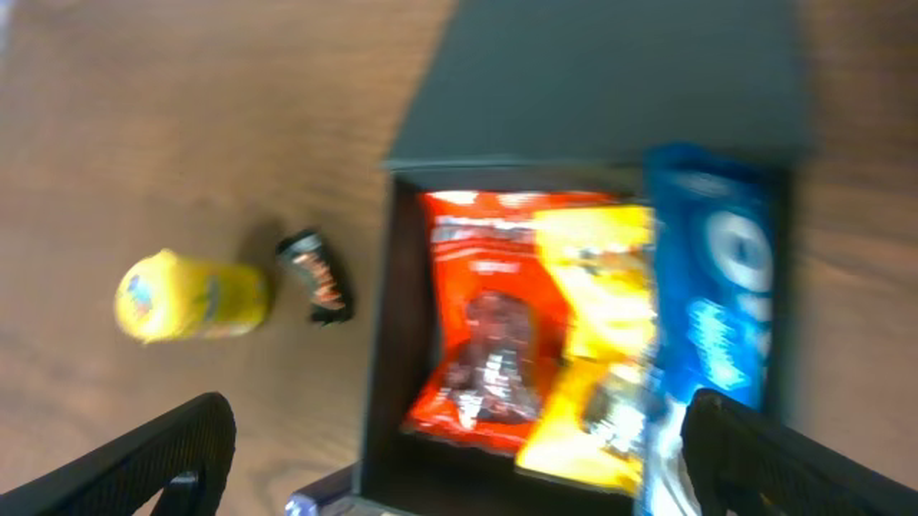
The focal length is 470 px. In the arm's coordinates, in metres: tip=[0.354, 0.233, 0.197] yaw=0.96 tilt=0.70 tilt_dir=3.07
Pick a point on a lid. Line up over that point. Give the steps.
Lid: at (575, 80)
Going straight down, the gripper lands at: (579, 368)
Offset right in the picture ~ 0.006 m
Offset up in the picture ~ 0.154 m
Picture right, in the arm's axes = (cos(yaw), sin(yaw)) = (cos(0.96), sin(0.96)) = (0.574, 0.819)
Picture up, in the arm's axes = (-sin(yaw), cos(yaw)) = (-0.819, 0.574)
Move = offset right * picture right + offset up * picture up = 0.006 * (0.574, 0.819) + 0.154 * (-0.819, 0.574) = (-0.123, 0.093) m
Target = tip + move = (0.354, 0.233) + (-0.123, 0.093) = (0.231, 0.326) m
Length of the move = sqrt((-0.123)**2 + 0.093**2) = 0.154 m
Lined up before moving (within 0.02 m)? 0.154 >= 0.02, so no
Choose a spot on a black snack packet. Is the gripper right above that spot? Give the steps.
Black snack packet: at (304, 252)
Going straight down, the gripper lands at: (579, 368)
Offset right in the picture ~ -0.205 m
Offset up in the picture ~ 0.076 m
Picture right, in the arm's axes = (cos(yaw), sin(yaw)) = (cos(0.96), sin(0.96)) = (0.574, 0.819)
Picture up, in the arm's axes = (-sin(yaw), cos(yaw)) = (-0.819, 0.574)
Move = offset right * picture right + offset up * picture up = -0.205 * (0.574, 0.819) + 0.076 * (-0.819, 0.574) = (-0.180, -0.124) m
Target = tip + move = (0.354, 0.233) + (-0.180, -0.124) = (0.174, 0.109) m
Length of the move = sqrt((-0.180)**2 + (-0.124)**2) = 0.219 m
Lined up (within 0.02 m)? 0.219 >= 0.02, so no
